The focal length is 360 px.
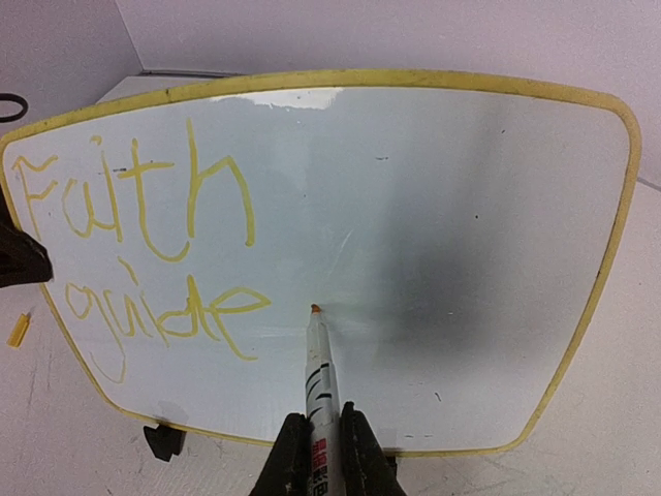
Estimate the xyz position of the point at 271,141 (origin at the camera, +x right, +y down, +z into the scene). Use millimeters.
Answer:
(-19, -39, 123)

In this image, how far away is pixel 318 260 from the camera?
0.475ft

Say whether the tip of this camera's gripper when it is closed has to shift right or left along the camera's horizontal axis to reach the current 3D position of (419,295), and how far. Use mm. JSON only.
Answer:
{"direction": "right", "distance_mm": 39}

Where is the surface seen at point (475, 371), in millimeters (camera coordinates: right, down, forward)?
(78, 63, 164)

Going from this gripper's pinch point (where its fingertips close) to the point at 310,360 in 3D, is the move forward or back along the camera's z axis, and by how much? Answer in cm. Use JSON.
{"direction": "forward", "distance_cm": 2.4}

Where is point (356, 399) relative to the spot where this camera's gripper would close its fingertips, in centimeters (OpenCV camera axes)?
(1.6, 3.1, 8.8)

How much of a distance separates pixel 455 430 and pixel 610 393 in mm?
162

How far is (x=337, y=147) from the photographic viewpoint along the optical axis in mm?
122

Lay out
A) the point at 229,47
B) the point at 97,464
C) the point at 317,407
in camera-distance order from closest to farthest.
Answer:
the point at 317,407, the point at 97,464, the point at 229,47

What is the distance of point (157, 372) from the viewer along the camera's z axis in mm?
197

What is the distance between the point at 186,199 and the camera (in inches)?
5.46

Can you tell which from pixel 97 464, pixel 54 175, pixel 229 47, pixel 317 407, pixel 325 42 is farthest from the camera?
pixel 229 47

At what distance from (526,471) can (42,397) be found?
429mm

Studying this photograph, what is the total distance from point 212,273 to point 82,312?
107 millimetres

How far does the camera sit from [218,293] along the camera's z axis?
16.0 cm

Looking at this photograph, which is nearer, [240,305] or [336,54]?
[240,305]

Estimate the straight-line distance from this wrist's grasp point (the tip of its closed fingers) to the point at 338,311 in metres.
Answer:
0.07

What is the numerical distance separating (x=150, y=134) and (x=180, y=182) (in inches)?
0.93

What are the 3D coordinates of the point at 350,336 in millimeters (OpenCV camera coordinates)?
(13, 41, 162)

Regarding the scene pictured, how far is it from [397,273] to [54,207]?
0.17m

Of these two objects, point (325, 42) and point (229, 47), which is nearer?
point (325, 42)

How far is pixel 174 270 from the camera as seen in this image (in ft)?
0.52

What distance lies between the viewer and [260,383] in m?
0.19

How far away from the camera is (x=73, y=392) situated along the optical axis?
25.9 cm

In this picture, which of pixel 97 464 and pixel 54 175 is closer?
pixel 54 175

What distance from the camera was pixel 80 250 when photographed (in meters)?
0.16

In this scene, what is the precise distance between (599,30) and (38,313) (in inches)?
27.77
